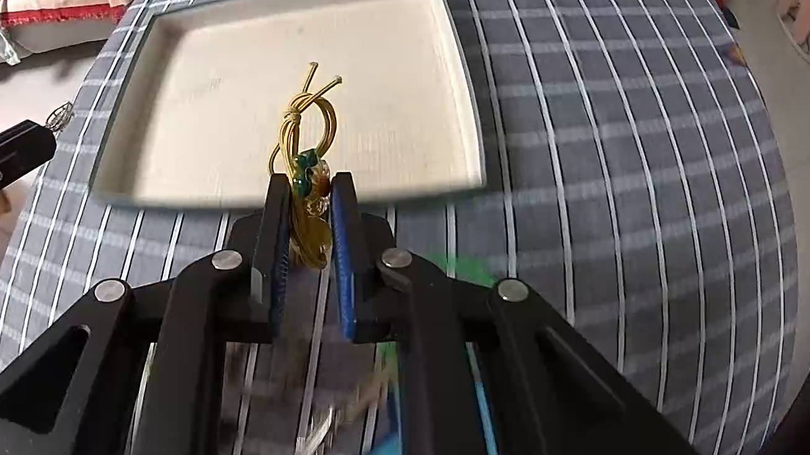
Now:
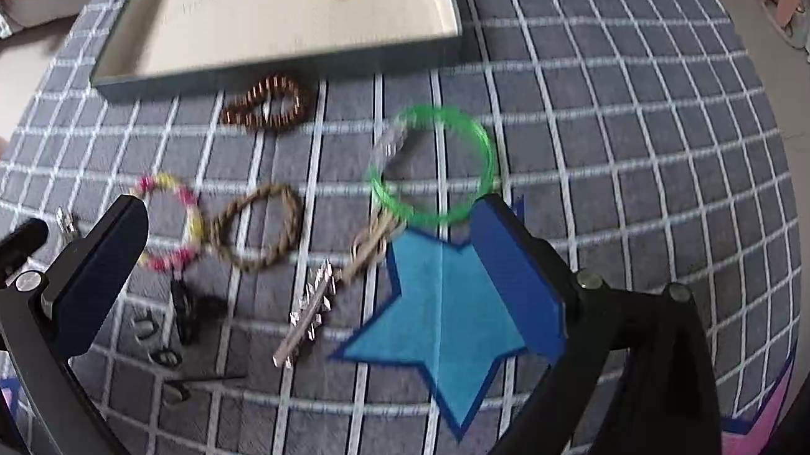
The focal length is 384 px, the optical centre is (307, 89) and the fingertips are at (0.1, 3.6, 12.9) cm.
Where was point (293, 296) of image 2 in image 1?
[299, 426]
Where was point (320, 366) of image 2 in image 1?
out of view
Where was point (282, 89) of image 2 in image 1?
[291, 219]
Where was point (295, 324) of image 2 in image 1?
[301, 448]
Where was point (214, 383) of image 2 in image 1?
out of view
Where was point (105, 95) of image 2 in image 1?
[106, 201]
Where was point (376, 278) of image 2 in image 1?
[377, 416]
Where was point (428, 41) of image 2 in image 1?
[448, 187]
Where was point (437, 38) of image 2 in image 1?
[458, 185]
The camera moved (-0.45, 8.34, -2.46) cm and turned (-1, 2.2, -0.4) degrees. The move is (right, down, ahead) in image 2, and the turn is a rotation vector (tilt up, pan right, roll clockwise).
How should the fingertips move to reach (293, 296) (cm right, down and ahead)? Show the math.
In image 1: (299, 426)
Lens distortion: too large to triangulate
Depth by eye ≈ 19.0 cm
Right of the camera ≈ -0.8 cm
Down from the camera ≈ 11.4 cm
Offset = (right, down, depth) - fingertips = (-0.8, 11.4, 19.0) - (0.1, 3.6, 12.9) = (-0.9, 7.8, 6.1) cm
Is that point where the fingertips would close? no
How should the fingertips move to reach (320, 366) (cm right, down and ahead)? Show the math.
In image 1: out of view, so can't triangulate
Depth by eye ≈ 16.3 cm
Right of the camera ≈ 0.7 cm
Down from the camera ≈ 14.5 cm
Offset = (right, down, depth) - fingertips = (0.7, 14.5, 16.3) - (0.1, 3.6, 12.9) = (0.6, 10.9, 3.4) cm
Is that point where the fingertips would close? no
